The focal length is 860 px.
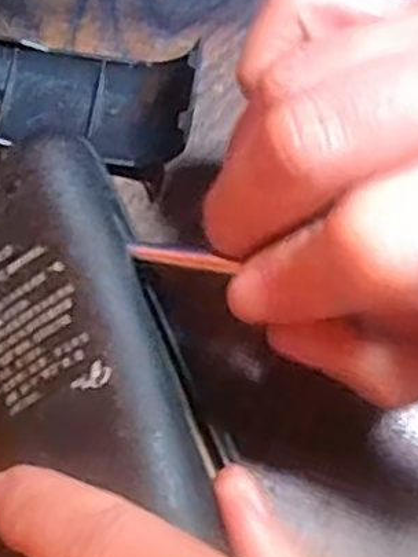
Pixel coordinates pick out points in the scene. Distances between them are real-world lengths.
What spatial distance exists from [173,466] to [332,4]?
93 millimetres

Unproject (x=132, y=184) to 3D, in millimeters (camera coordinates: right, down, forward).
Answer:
(-19, -24, 215)

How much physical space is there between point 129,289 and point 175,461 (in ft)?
0.115

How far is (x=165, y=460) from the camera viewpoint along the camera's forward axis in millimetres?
154

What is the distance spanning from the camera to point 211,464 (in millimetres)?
167

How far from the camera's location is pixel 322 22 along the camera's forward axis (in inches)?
6.58

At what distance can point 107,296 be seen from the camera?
166 mm

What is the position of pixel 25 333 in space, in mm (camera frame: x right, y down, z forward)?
(-37, 11, 172)

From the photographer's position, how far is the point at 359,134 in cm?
13.4

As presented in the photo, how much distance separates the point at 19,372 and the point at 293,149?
0.074m

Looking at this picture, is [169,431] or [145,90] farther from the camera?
[145,90]

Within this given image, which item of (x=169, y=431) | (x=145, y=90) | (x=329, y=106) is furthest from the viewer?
(x=145, y=90)

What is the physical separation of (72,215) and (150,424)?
0.044m

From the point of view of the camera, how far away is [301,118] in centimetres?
13.6

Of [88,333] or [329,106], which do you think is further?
[88,333]

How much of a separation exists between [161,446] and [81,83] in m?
0.105

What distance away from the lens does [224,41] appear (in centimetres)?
23.0

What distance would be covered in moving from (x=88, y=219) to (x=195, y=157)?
56 mm

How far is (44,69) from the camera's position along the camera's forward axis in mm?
217

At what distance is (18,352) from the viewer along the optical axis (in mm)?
172

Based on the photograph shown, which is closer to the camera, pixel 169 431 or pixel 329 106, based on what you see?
pixel 329 106

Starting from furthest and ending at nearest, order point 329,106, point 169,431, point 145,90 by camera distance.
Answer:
point 145,90 → point 169,431 → point 329,106

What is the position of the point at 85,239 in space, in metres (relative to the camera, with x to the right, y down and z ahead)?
(-0.025, -0.008, 0.169)
